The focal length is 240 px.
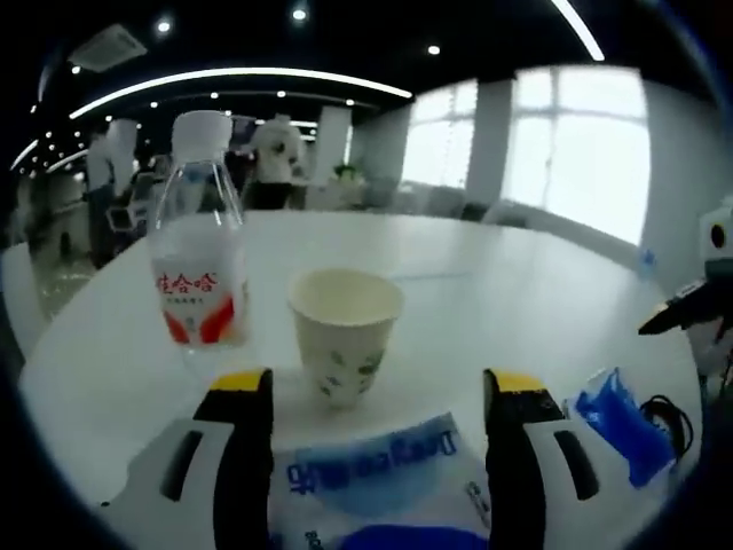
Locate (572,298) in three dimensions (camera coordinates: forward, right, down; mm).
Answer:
(380, 405, 61)

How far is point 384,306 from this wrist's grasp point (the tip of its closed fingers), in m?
0.04

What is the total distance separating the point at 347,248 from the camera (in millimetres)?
489

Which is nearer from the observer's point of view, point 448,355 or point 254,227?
point 448,355

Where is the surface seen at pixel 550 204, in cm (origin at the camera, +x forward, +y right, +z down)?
(193.4, 175.3, -64.7)

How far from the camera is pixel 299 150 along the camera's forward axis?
2206 millimetres

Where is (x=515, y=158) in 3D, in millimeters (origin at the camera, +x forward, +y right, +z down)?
(2223, 1580, -1246)

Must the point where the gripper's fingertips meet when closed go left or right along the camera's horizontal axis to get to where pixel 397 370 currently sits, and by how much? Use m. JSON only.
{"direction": "right", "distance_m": 0.021}

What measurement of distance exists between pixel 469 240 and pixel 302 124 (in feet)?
17.49

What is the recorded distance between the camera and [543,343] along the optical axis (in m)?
0.24

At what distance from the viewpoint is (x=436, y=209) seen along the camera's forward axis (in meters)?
2.44

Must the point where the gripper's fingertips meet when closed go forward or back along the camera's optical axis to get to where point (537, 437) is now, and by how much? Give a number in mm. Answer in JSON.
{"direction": "back", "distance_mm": 73}

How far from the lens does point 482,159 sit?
2.63m

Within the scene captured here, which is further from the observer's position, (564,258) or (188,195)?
(564,258)

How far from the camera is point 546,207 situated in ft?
6.49

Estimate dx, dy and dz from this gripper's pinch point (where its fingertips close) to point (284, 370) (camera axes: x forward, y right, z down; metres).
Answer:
(0.045, -0.069, 0.029)

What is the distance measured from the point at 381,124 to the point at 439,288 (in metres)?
5.51

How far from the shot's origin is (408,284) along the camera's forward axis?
1.165 feet

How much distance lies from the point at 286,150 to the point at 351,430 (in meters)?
2.53

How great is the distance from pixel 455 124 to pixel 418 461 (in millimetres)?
3812

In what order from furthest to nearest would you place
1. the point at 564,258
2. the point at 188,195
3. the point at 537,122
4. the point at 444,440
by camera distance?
the point at 537,122, the point at 564,258, the point at 444,440, the point at 188,195

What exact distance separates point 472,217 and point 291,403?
256.5 cm

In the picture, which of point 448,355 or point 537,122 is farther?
point 537,122

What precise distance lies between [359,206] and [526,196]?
6.490ft

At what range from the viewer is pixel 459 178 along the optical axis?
3.07 metres

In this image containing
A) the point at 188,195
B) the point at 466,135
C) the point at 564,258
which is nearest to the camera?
the point at 188,195

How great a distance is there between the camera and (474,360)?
0.681ft
